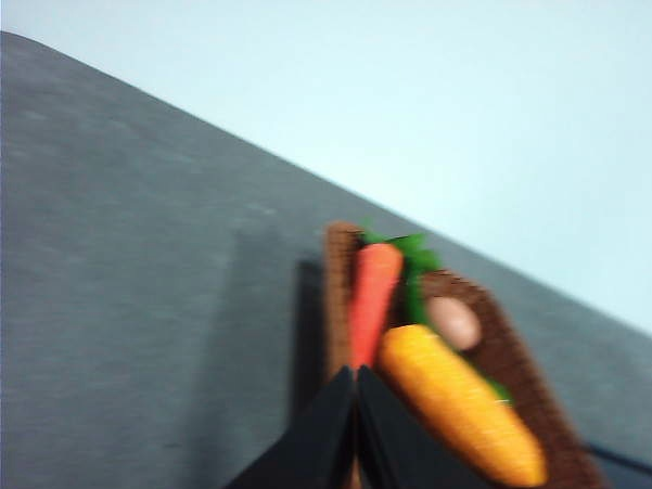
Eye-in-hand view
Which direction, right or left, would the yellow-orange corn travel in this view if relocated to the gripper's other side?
left

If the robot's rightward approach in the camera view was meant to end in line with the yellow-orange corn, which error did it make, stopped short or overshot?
stopped short

